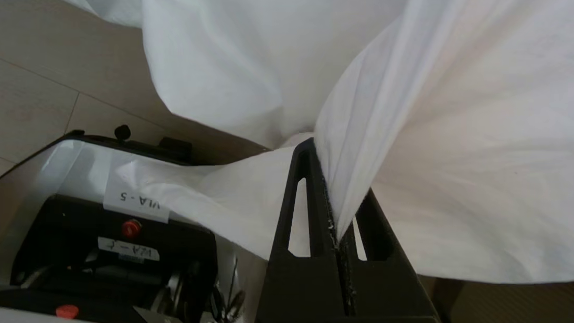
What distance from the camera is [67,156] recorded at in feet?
2.00

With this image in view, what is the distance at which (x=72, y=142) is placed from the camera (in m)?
0.60

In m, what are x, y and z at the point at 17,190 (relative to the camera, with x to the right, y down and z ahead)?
(-0.470, 0.052, 0.606)

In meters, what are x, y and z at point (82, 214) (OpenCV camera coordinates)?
(-0.381, 0.099, 0.643)

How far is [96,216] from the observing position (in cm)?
64.4

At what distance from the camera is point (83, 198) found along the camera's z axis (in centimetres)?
64.0

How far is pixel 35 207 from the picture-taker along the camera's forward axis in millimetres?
631

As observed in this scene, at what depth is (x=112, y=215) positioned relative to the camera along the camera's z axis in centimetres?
64.3

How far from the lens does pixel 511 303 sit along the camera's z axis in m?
0.67

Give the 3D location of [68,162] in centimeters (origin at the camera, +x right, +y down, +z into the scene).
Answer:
(-38.6, 0.1, 61.4)

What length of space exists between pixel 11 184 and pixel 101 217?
0.15 m

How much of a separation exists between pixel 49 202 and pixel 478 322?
2.994 feet

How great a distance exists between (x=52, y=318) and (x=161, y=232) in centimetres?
26.3

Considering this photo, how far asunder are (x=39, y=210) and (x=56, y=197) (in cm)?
4.1

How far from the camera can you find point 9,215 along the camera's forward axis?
2.005 ft

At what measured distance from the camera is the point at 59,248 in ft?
2.19
